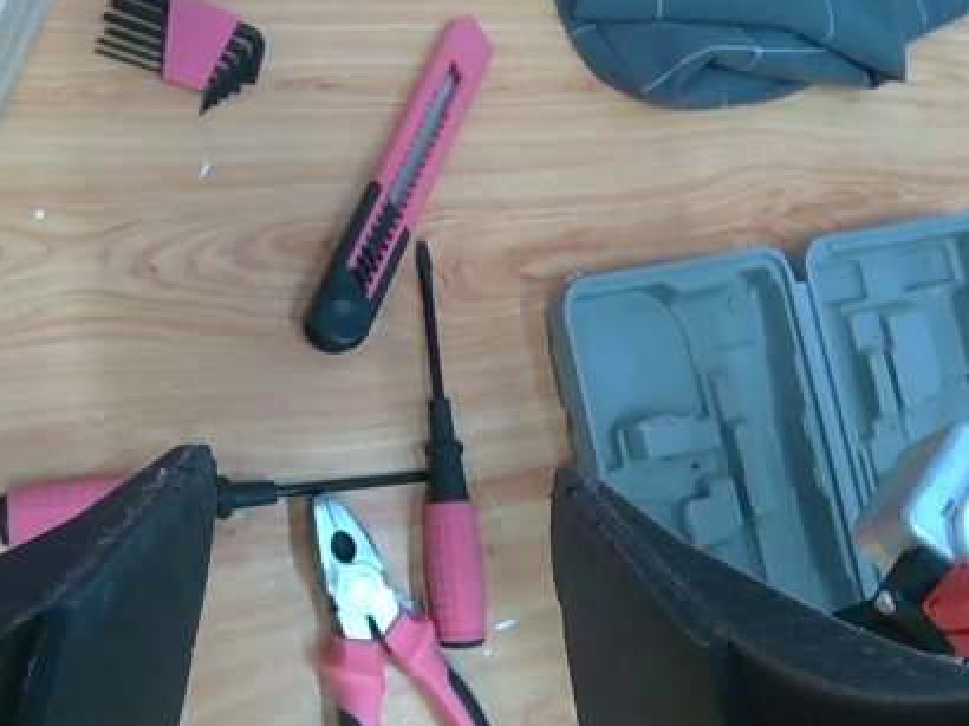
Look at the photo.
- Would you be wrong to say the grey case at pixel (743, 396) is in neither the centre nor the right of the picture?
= yes
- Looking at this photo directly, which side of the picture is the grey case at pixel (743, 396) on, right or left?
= right
